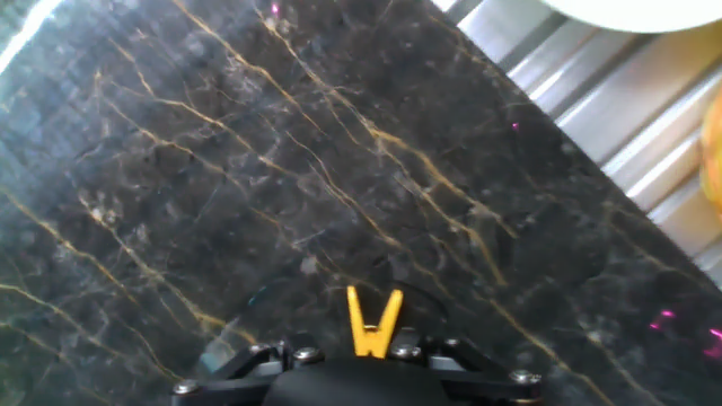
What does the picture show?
A black gripper with a yellow V-shaped tip over a dark, marble-patterned surface with gold and white veins, with a ridged metallic area and part of a white rounded object at the upper right.
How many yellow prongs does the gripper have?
Two
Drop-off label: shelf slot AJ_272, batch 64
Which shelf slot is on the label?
AJ_272
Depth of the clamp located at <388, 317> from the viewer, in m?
0.288 m
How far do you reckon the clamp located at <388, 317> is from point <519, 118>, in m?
0.134 m
